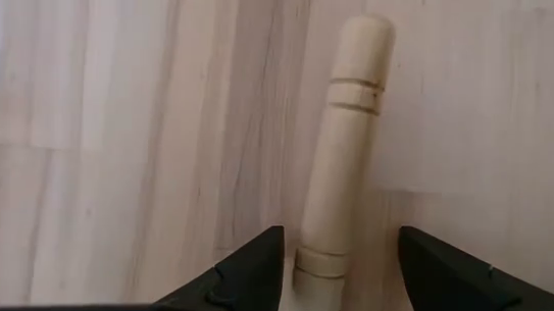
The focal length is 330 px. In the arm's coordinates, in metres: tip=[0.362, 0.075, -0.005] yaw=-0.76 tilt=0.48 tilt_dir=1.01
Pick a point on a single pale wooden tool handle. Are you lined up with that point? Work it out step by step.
Single pale wooden tool handle: pixel (340, 174)
Spot straight below the gripper: (344, 244)
Error right in the image: about 0.000 m
Error up in the image: about 0.021 m
Image right, in the arm's axes = (cos(yaw), sin(yaw)) = (cos(-0.76), sin(-0.76)) = (0.725, -0.689)
Image up, in the arm's axes = (-sin(yaw), cos(yaw)) = (0.689, 0.725)
Move = error right * image right + error up * image up = 0.000 * (0.725, -0.689) + 0.021 * (0.689, 0.725) = (0.014, 0.015) m
Goal = tip + move = (0.362, 0.075) + (0.014, 0.015) = (0.376, 0.090) m
Distance to move = sqrt(0.014^2 + 0.015^2) = 0.021 m
Lined up (within 0.02 m)? 0.021 >= 0.02, so no
